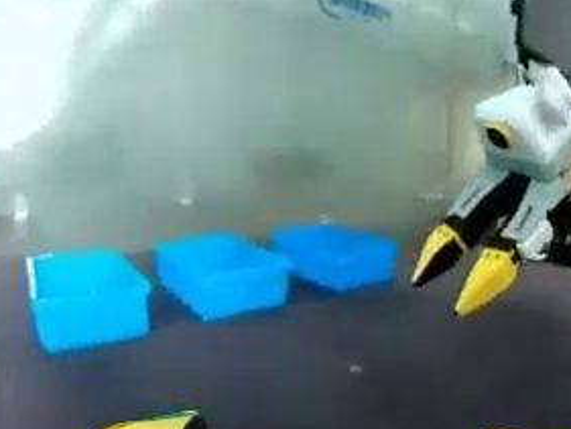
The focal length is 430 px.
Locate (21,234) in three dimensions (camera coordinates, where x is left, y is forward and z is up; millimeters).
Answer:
(434, 610, -25)

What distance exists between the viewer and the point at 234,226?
84.8 cm

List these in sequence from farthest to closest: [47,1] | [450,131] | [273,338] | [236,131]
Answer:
[450,131]
[236,131]
[47,1]
[273,338]

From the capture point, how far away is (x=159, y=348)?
1.208 ft

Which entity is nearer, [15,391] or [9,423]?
[9,423]

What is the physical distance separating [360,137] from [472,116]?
509 millimetres

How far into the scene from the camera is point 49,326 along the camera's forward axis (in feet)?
1.10

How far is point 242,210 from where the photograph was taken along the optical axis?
853mm

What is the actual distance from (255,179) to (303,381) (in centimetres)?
57.4

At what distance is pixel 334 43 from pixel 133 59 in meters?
0.45

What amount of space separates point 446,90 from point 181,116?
79.4 centimetres

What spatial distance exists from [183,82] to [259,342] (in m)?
0.52

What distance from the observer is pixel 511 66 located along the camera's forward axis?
137.6 cm

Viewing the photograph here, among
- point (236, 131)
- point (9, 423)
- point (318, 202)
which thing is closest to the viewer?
point (9, 423)

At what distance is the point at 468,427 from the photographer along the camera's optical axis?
25.3 cm

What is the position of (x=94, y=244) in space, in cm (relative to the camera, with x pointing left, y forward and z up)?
(33.0, 69.0, -4.7)

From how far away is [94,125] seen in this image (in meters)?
0.66

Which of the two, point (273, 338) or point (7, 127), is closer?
point (273, 338)

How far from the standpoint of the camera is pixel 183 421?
3.83 inches

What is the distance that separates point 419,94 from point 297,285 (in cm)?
76.4

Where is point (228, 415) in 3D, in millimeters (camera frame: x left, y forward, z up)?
(43, 276, -138)

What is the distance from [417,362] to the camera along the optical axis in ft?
1.16

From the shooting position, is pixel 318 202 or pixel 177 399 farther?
pixel 318 202
